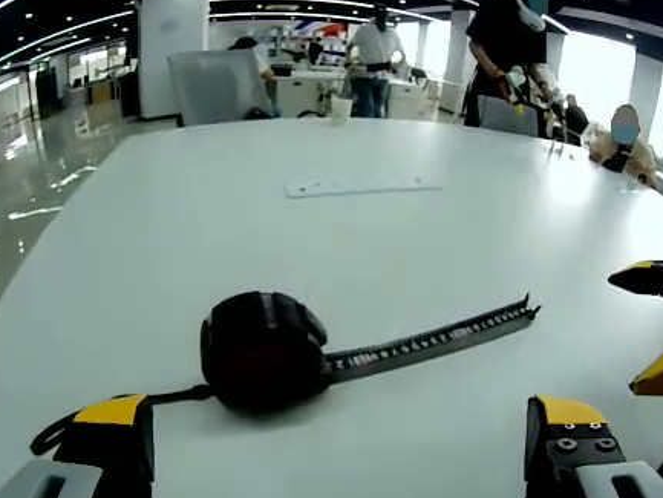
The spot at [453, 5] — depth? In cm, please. The spot at [453, 5] has a depth from the camera of 454.6 cm.
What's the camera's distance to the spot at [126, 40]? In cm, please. The spot at [126, 40] is at a depth of 365.7 cm.
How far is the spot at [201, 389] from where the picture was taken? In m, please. Measured from the camera, the spot at [201, 389] is 0.223 m away.
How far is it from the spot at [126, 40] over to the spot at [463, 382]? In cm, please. The spot at [463, 382] lies at a distance from the spot at [126, 40] of about 602.5 cm.
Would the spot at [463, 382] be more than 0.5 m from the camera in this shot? Nope
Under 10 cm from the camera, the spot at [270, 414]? Nope
